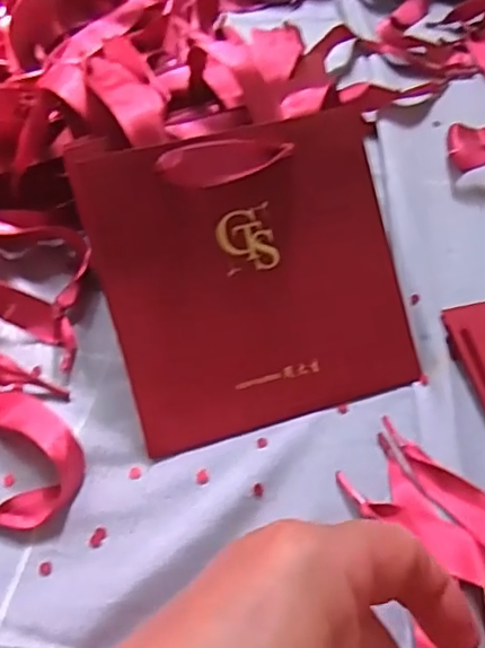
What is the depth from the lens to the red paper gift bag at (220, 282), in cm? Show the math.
Edge pixels: (211, 135), (293, 418)
Physical size across the line of sight ≈ 14.1 cm
Apparent size = sqrt((293 - 211)^2 + (418 - 135)^2) = 295 px
Focal length ≈ 650 px
Distance = focal length * physical size / apparent size = 650 * 14.1 / 295 = 31.1 cm
